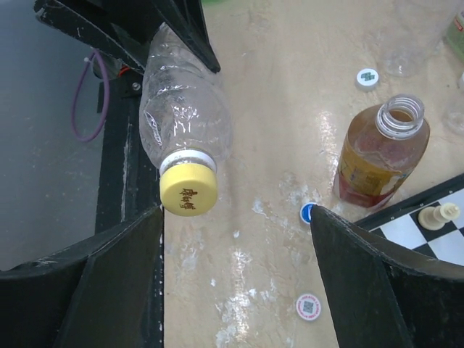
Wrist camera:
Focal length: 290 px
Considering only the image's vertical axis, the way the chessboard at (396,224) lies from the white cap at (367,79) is down.
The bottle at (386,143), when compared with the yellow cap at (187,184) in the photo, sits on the right.
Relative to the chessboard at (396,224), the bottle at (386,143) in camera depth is closer.
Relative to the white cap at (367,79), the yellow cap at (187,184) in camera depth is closer.
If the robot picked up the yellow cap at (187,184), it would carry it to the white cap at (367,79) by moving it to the right in the frame.
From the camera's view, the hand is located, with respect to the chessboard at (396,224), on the left.
